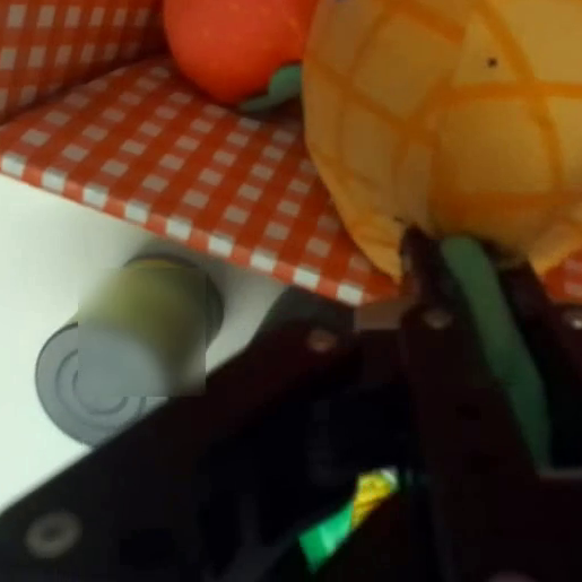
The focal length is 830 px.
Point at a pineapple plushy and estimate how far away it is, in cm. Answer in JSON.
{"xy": [497, 53], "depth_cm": 14.3}
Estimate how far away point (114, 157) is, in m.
0.21
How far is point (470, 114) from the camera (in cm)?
14.5
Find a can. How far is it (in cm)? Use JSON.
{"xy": [96, 384], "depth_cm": 24.7}
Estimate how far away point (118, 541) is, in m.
0.08
